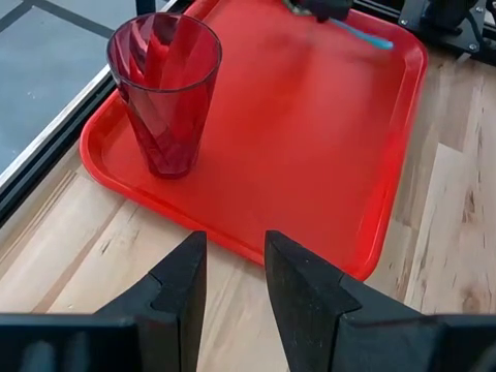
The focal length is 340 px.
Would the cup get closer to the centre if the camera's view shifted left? Yes
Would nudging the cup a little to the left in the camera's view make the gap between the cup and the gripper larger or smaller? Larger
